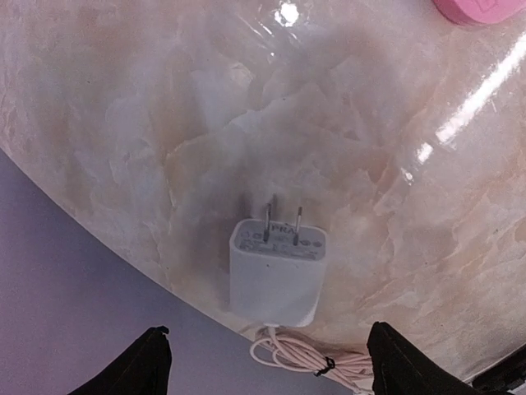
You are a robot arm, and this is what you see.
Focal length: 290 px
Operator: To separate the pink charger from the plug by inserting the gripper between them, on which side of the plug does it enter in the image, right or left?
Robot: Right.
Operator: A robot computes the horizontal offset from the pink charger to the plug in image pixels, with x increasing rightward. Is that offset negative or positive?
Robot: Negative.
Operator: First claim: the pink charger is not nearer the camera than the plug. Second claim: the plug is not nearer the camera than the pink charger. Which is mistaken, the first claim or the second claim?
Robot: The first claim.
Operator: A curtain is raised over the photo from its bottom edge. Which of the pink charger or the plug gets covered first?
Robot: The plug.
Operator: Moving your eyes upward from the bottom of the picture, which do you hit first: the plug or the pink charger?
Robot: The plug.
